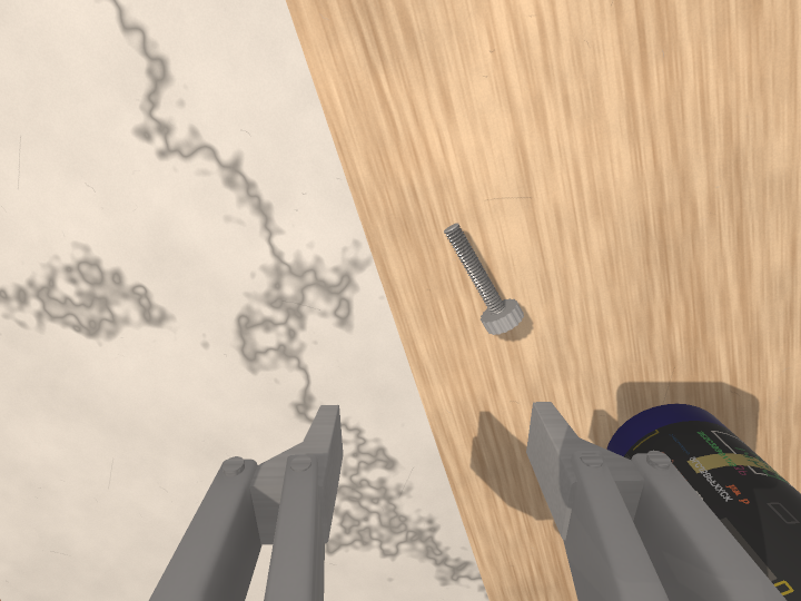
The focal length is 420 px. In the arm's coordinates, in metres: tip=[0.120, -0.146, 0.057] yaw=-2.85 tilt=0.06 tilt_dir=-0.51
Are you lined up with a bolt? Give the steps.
Bolt: pixel (497, 309)
Spot straight below the gripper: (427, 309)
Offset right in the image: about 0.033 m
Offset up in the image: about 0.005 m
Image right, in the arm's axes = (cos(yaw), sin(yaw)) = (cos(-2.85), sin(-2.85)) = (-0.958, -0.287)
Image up, in the arm's axes = (-sin(yaw), cos(yaw)) = (0.287, -0.958)
Move = offset right * image right + offset up * image up = 0.033 * (-0.958, -0.287) + 0.005 * (0.287, -0.958) = (-0.030, -0.014) m
Goal = tip + move = (0.120, -0.146) + (-0.030, -0.014) = (0.090, -0.160) m
Length of the move = sqrt((-0.030)^2 + (-0.014)^2) = 0.033 m
Lined up (within 0.02 m)? 0.033 >= 0.02, so no
